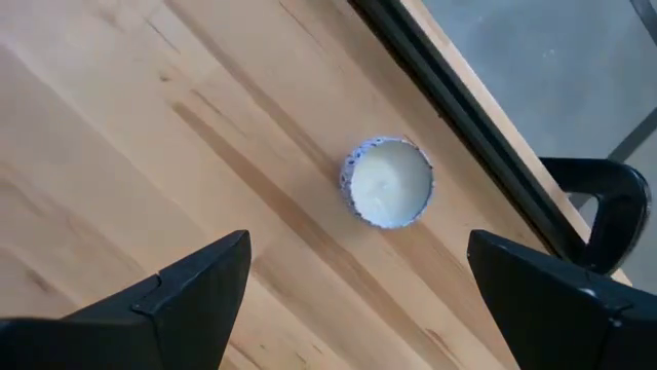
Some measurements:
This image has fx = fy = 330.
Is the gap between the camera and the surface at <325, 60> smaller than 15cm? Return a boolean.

False

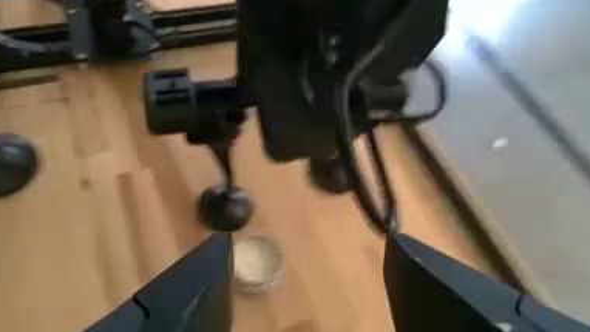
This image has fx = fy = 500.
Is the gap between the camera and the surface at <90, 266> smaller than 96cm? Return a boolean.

True

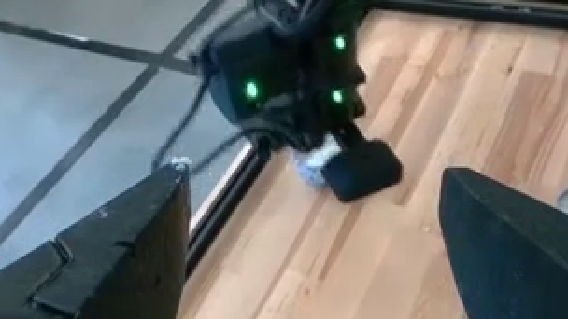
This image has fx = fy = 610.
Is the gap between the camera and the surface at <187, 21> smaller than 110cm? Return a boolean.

False

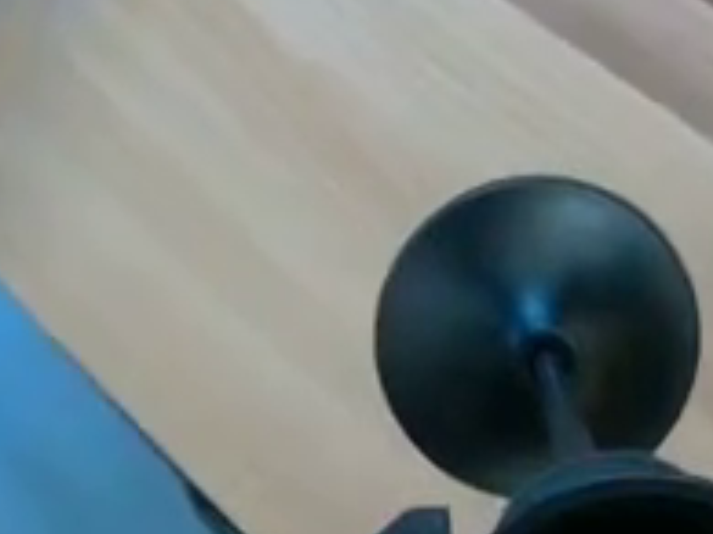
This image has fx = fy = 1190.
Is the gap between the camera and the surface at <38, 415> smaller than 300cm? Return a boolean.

True

